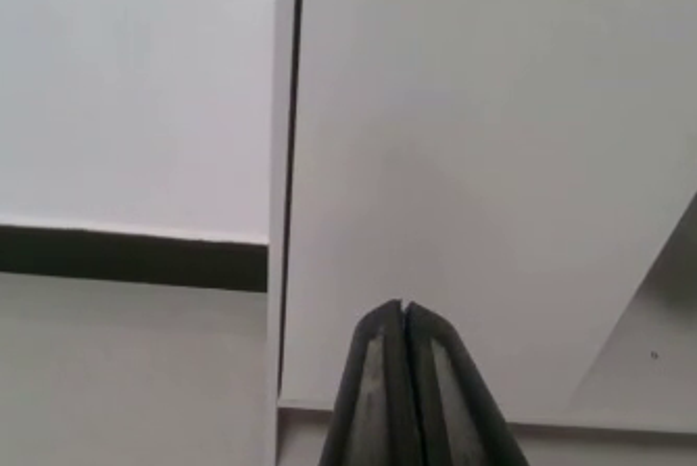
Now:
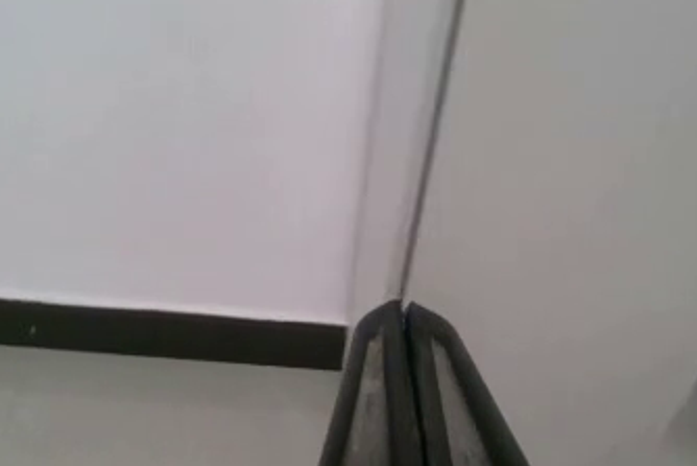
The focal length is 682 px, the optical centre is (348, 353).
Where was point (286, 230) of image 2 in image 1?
[210, 144]
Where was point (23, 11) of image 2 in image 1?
out of view
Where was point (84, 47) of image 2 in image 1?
out of view
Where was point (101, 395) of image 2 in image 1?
[25, 320]
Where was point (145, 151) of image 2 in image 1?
[46, 54]
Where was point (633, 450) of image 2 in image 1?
[559, 384]
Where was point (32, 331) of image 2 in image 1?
out of view
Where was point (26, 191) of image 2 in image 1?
out of view
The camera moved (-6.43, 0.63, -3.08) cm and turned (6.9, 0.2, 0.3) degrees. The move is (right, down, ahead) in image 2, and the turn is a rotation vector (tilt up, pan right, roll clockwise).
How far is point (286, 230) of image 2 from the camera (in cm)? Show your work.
Same point in image 1: (210, 144)
Lens distortion: small
With the camera's turn undone = (210, 144) rotated by (-6.9, -0.2, -0.3) degrees = (211, 232)
Shift in x = 211 - 286 = -75 px
Pixels from centre = 211 - 348 = -137 px
Depth = (focal length · move right - pixels from centre · move ahead) / shift = (682 · (-6.43) - (-137) · (-3.08)) / (-75) = (-4385.26 - 421.96) / (-75) = -4807.22 / (-75) = 64.1 cm
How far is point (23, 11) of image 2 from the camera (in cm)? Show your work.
Same point in image 1: out of view, so can't triangulate
Depth by eye ≈ 51.3 cm
